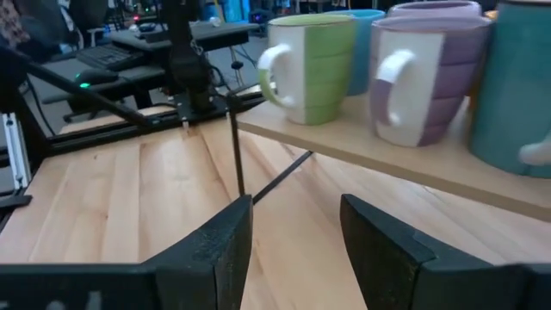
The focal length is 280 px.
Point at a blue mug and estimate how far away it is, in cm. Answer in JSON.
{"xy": [366, 16], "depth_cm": 33.4}
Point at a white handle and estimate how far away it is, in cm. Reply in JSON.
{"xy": [391, 68], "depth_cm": 20.1}
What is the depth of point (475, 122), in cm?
23.4
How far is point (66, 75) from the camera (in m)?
0.940
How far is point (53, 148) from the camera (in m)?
0.608
